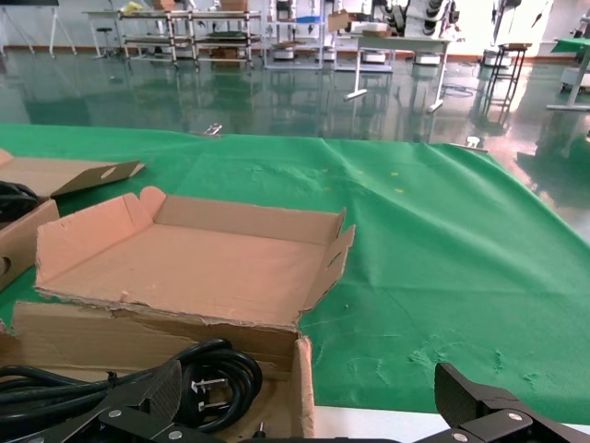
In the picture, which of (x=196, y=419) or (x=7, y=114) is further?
(x=7, y=114)

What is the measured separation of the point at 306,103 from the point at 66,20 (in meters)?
4.130

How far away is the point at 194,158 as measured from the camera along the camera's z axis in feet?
2.080

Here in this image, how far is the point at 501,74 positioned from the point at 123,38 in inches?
202.71

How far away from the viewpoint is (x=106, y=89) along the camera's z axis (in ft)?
13.384

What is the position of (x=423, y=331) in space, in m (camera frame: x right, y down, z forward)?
(0.108, 0.092, 0.307)

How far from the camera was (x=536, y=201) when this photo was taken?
49.8 centimetres

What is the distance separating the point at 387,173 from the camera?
1.920ft

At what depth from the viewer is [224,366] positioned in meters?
0.250

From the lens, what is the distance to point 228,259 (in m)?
0.371

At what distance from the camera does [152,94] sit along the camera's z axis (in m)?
3.939

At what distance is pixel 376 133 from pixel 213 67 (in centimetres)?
307.3

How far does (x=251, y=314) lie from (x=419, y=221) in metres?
0.274

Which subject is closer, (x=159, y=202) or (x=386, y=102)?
(x=159, y=202)

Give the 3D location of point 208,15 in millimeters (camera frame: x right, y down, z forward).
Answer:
(-1163, -2746, 4728)

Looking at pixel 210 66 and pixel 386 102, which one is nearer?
pixel 386 102

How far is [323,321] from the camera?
319 mm
